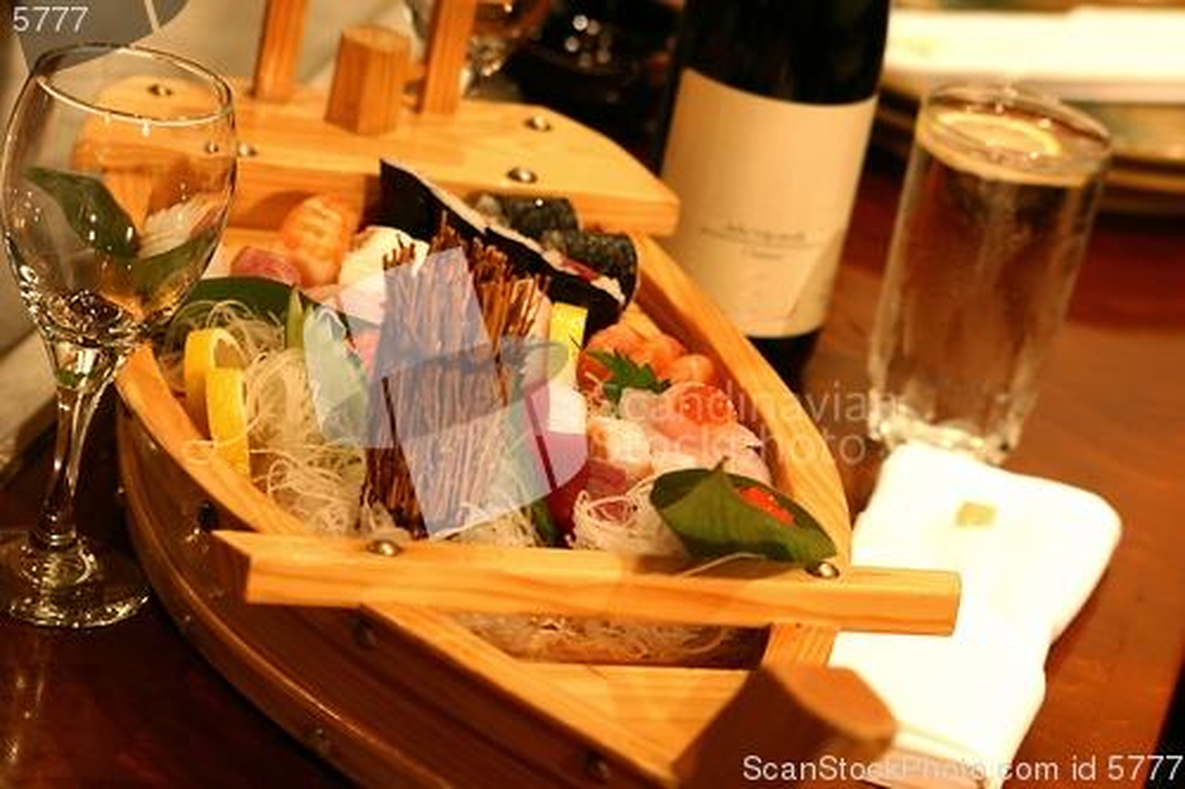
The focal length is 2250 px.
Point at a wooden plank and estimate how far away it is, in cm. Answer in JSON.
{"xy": [579, 581], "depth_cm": 65.3}
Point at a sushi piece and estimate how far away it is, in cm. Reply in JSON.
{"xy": [517, 247], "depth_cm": 81.5}
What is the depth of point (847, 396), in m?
0.99
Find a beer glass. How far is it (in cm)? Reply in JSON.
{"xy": [982, 266], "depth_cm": 92.5}
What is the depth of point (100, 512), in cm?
76.6
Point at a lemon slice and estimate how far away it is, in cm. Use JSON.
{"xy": [1003, 133], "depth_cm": 94.8}
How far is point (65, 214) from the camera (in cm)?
66.4
